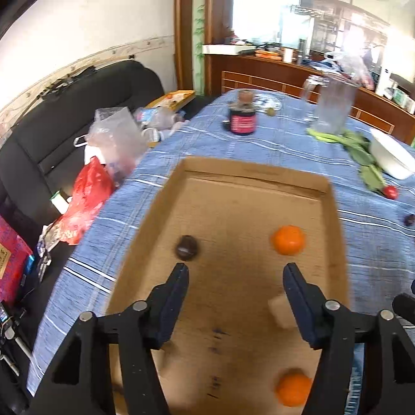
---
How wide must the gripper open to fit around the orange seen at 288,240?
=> 38 mm
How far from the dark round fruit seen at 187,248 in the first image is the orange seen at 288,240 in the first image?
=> 102 mm
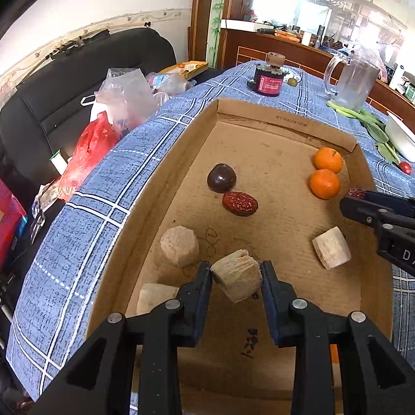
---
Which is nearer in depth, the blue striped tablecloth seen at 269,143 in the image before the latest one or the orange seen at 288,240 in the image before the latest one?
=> The orange
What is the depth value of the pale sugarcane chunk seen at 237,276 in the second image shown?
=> 99 mm
